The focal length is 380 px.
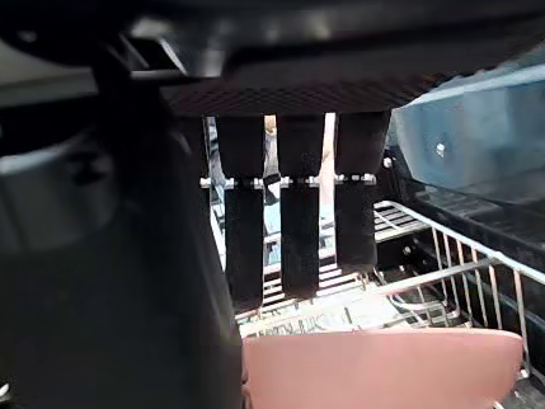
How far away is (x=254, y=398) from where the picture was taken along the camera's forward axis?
11.3cm

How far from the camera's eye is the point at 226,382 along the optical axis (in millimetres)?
65

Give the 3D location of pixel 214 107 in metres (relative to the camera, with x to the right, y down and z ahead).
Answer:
(-0.013, -0.021, 0.083)

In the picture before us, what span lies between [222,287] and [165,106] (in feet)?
0.108

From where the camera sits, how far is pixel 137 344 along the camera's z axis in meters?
0.053

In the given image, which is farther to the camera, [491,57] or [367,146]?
[367,146]

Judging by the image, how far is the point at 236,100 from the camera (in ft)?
0.261

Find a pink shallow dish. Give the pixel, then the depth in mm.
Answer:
[375, 386], 122 mm

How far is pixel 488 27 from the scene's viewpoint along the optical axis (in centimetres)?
5.6

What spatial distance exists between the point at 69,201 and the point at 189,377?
1.22 inches

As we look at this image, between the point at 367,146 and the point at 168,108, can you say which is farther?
the point at 367,146

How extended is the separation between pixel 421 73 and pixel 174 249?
0.049m

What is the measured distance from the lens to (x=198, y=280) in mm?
60

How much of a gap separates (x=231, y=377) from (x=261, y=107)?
0.181 ft

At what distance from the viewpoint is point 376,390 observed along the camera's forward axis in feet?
0.401

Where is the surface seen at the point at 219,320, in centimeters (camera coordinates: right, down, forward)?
(-0.9, 1.9, 6.4)

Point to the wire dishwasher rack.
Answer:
[463, 278]

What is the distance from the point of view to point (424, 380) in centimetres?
12.4
